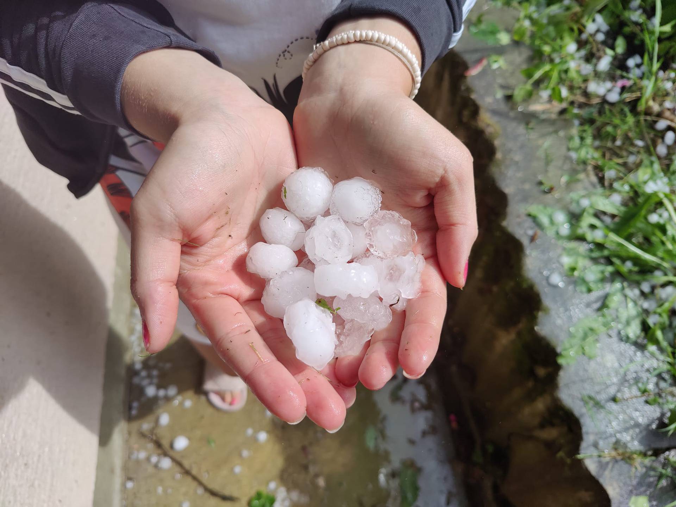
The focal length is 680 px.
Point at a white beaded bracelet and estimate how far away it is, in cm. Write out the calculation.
Location: (374, 41)
Opposite edges: (314, 44), (417, 59)
Span in the image = sqrt((417 - 314)**2 + (59 - 44)**2) = 104 px
True span ~ 5.8 cm
Distance from the camera = focal length * true span / span in the image = 680 * 5.8 / 104 = 37.9 cm
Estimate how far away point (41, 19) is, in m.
0.334
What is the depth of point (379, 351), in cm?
34.2
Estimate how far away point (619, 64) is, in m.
0.533
